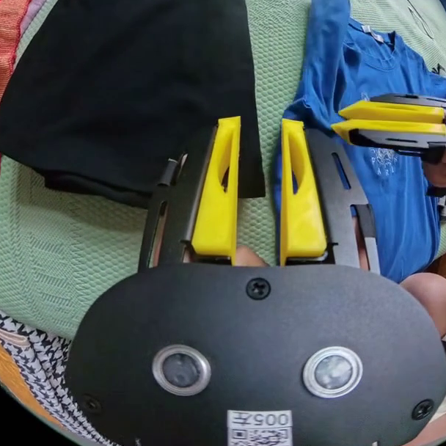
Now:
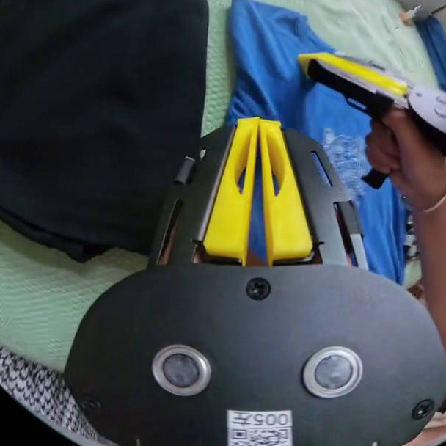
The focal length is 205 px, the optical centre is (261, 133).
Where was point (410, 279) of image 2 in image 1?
out of view
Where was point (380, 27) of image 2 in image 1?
out of view
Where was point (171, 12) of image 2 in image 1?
[214, 6]
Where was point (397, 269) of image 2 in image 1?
[434, 230]
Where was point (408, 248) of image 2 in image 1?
[441, 208]
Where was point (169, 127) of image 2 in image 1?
[231, 99]
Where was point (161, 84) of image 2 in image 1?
[218, 66]
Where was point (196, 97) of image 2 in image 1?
[248, 73]
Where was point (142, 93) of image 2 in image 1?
[204, 74]
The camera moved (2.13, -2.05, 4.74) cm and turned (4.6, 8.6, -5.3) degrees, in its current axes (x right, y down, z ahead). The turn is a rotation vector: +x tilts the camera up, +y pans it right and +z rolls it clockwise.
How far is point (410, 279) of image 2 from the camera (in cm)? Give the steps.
Match in image 1: out of view, so can't triangulate
Depth ≈ 47.5 cm
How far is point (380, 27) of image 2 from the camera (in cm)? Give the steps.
Match in image 1: out of view, so can't triangulate
Depth ≈ 79.0 cm
